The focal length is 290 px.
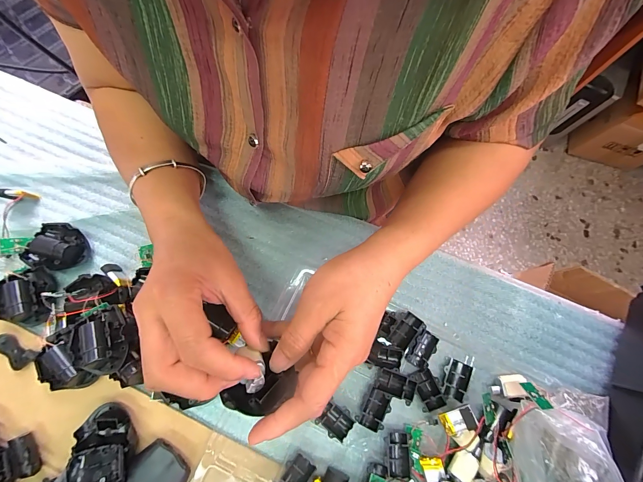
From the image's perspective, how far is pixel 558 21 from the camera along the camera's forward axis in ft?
0.513

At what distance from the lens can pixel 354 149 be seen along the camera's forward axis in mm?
219

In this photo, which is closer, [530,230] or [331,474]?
[331,474]

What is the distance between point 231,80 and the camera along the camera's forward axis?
0.200 meters

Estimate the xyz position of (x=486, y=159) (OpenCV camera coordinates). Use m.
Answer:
(0.147, -0.073, 0.260)

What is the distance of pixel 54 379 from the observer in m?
0.282

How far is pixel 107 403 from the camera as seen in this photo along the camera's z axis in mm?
287

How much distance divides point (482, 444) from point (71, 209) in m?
0.512

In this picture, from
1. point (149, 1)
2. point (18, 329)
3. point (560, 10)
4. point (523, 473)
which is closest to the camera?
point (560, 10)

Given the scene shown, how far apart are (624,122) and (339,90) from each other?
1.309 meters

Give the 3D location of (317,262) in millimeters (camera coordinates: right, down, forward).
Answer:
(-5, 25, 337)

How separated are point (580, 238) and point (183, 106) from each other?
139.5 cm

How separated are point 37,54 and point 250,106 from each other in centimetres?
97.2

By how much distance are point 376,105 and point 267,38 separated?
79 mm

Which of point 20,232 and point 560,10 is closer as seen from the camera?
point 560,10

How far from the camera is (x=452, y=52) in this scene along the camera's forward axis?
16.7cm

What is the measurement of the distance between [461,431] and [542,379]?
0.362ft

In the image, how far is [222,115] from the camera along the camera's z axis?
0.231 meters

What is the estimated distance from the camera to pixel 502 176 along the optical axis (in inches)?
10.39

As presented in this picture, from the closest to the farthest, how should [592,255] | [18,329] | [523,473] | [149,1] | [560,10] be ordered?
[560,10]
[149,1]
[523,473]
[18,329]
[592,255]

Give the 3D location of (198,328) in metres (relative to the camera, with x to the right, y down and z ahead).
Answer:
(-0.076, 0.054, 0.180)

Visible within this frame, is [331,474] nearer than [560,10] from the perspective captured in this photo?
No

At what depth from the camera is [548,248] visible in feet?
3.590
